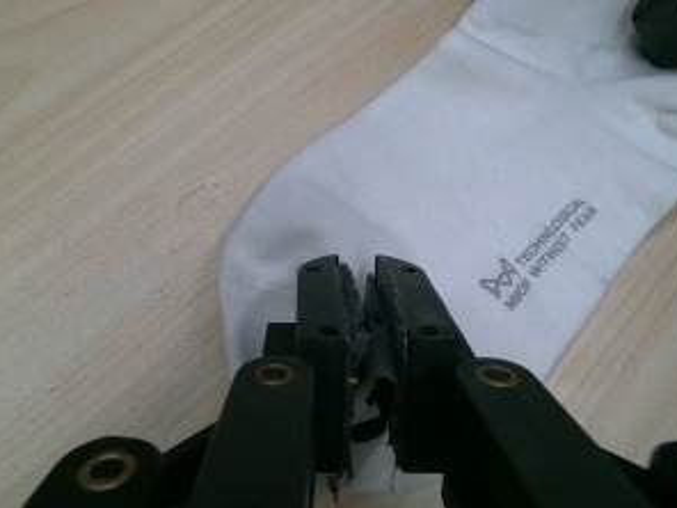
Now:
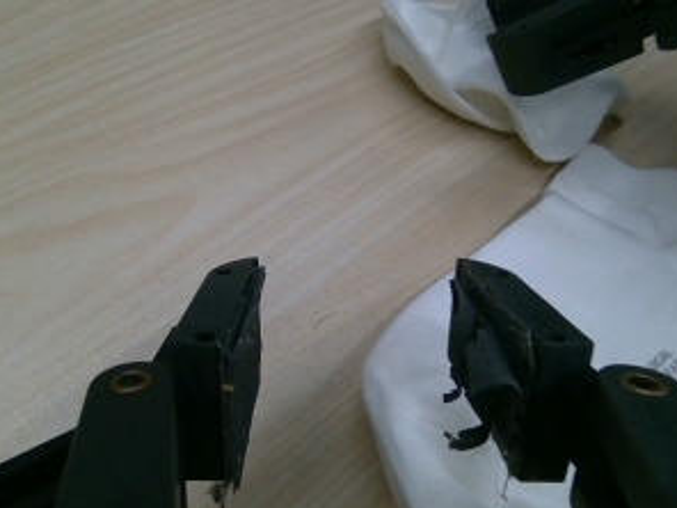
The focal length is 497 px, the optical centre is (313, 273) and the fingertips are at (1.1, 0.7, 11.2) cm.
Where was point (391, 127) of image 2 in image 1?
out of view
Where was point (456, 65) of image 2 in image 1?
out of view
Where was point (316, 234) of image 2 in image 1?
[184, 100]
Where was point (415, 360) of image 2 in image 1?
[289, 227]
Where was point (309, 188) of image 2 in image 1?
[177, 48]
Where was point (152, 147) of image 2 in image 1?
out of view
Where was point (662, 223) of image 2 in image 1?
[585, 58]
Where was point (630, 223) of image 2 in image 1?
[548, 61]
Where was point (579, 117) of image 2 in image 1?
out of view
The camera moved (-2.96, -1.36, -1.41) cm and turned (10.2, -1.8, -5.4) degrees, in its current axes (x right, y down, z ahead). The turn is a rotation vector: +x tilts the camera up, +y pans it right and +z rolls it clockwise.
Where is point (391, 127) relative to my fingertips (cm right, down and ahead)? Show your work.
In image 1: out of view, so can't triangulate
Estimated depth ≈ 19.1 cm
Right of the camera = (x - centre x) · depth / focal length = (391 - 313) · 19.1 / 497 = 3.0 cm
Down from the camera = (y - centre y) · depth / focal length = (127 - 273) · 19.1 / 497 = -5.6 cm
From the fingertips = (right, down, depth) - fingertips = (3.0, -5.6, 19.1) - (1.1, 0.7, 11.2) = (1.9, -6.3, 7.9) cm
Would the fingertips close on that exact spot? no
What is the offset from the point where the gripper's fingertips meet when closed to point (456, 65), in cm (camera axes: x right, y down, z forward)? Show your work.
In image 1: out of view, so can't triangulate
Estimated depth ≈ 18.7 cm
Right of the camera = (x - centre x) · depth / focal length = (456 - 313) · 18.7 / 497 = 5.4 cm
Down from the camera = (y - centre y) · depth / focal length = (65 - 273) · 18.7 / 497 = -7.8 cm
From the fingertips = (right, down, depth) - fingertips = (5.4, -7.8, 18.7) - (1.1, 0.7, 11.2) = (4.3, -8.5, 7.5) cm
Would the fingertips close on that exact spot? no
